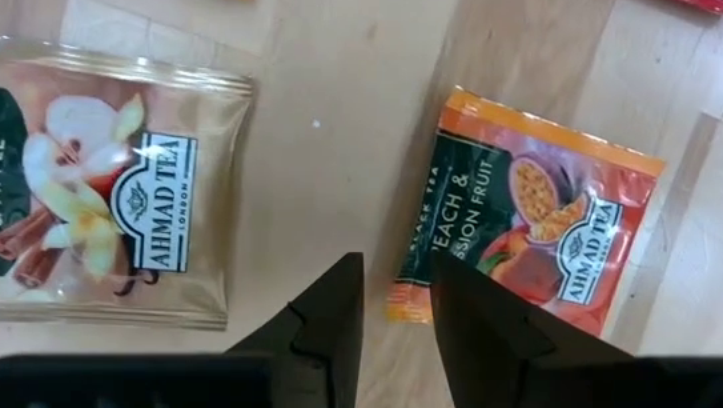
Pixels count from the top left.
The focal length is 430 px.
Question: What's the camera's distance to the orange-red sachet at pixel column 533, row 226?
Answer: approximately 128 millimetres

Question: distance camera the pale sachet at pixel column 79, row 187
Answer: approximately 98 millimetres

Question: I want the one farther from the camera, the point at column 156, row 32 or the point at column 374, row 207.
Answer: the point at column 374, row 207

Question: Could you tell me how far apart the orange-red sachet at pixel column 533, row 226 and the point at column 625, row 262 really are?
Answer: approximately 37 millimetres

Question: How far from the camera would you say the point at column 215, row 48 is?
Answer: approximately 103 millimetres

